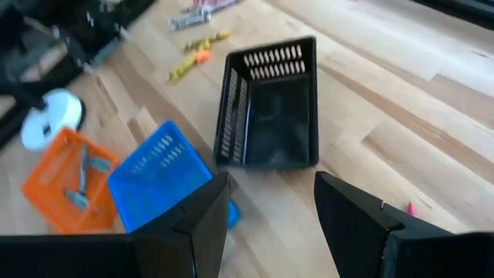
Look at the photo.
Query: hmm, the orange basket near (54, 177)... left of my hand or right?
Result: left
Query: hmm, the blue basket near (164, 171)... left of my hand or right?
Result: left
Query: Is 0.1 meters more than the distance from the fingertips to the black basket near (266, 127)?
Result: nope
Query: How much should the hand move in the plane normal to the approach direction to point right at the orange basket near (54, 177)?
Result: 0.326 meters left; 0.142 meters down
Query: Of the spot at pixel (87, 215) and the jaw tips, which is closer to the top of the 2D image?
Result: the jaw tips
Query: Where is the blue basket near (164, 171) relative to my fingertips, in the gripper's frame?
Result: 0.135 meters left; 0.111 meters down; 0.218 meters forward
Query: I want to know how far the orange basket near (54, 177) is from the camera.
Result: approx. 0.395 meters
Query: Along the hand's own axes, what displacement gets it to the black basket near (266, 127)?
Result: 0.008 meters right; 0.044 meters down; 0.213 meters forward
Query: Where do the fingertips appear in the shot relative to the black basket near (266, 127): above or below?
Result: below
